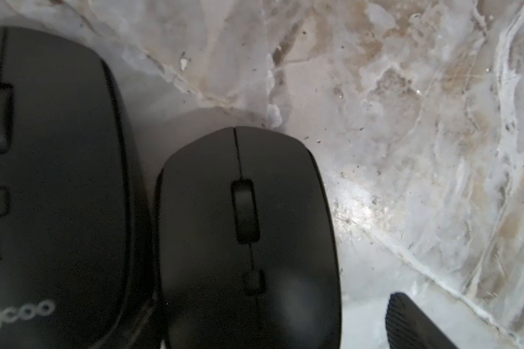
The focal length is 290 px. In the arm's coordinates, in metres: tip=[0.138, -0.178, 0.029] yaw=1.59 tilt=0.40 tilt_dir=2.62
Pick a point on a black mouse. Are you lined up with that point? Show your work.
Black mouse: pixel (245, 238)
Going straight down, the gripper lands at: (268, 312)
Error right in the image ≈ -0.008 m
Error up in the image ≈ 0.025 m
Image right, in the arm's axes = (cos(yaw), sin(yaw)) = (cos(1.59), sin(1.59)) = (-0.019, 1.000)
Image up, in the arm's axes = (-sin(yaw), cos(yaw)) = (-1.000, -0.019)
Move = error right × image right + error up × image up = -0.008 × (-0.019, 1.000) + 0.025 × (-1.000, -0.019) = (-0.025, -0.008) m
Target = tip + move = (0.138, -0.178) + (-0.025, -0.008) = (0.113, -0.186) m
Distance to move = √((-0.025)² + (-0.008)²) = 0.026 m
Lined up (within 0.02 m)? 0.026 ≥ 0.02, so no
